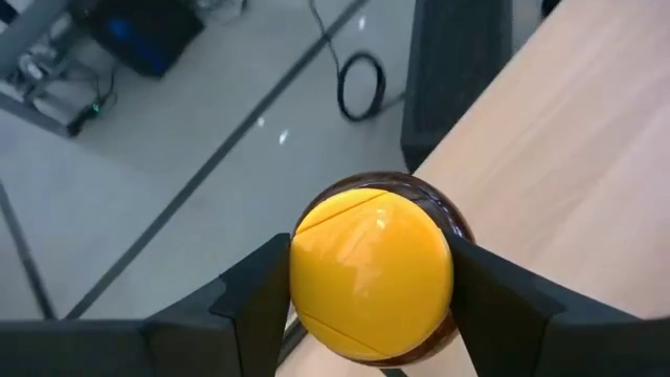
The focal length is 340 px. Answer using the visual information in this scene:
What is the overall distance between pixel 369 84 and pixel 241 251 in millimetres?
913

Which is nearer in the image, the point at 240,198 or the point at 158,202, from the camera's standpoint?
the point at 240,198

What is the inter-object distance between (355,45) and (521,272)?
5.654 ft

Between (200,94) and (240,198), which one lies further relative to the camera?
(200,94)

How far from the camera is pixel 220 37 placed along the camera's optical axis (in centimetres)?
197.9

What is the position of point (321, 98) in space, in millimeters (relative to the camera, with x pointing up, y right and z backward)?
(434, -74, -1585)

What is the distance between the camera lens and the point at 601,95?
282 millimetres

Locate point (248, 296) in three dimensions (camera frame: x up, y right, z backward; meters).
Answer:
(-0.021, -0.018, -0.067)

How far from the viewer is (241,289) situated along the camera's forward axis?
2.73 inches

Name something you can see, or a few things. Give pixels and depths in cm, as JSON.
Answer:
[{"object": "yellow-capped bottle", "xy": [372, 266], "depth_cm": 8.9}]

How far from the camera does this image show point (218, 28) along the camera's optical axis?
6.605ft

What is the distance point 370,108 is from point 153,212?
116.0cm

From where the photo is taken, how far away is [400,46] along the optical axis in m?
1.55

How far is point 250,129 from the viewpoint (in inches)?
64.96

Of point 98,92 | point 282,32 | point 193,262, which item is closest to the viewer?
point 193,262

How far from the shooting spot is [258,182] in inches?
59.99

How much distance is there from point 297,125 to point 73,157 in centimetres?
146.5

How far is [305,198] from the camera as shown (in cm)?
141.8
